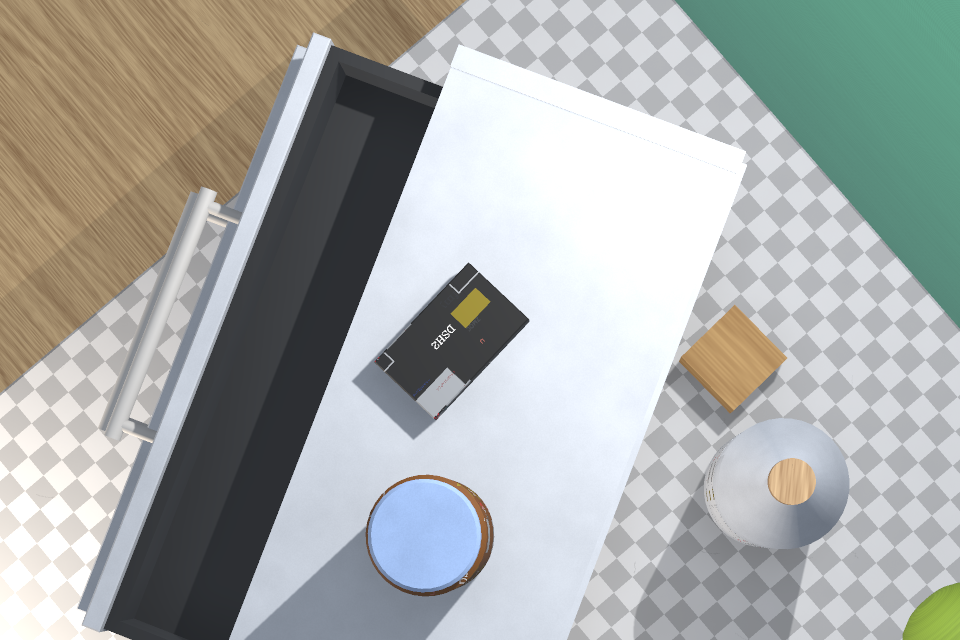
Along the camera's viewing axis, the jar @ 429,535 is 148 cm out.
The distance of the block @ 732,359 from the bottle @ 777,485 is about 27 cm.
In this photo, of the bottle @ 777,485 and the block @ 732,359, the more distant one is the block.
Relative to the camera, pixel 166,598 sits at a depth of 170 cm.
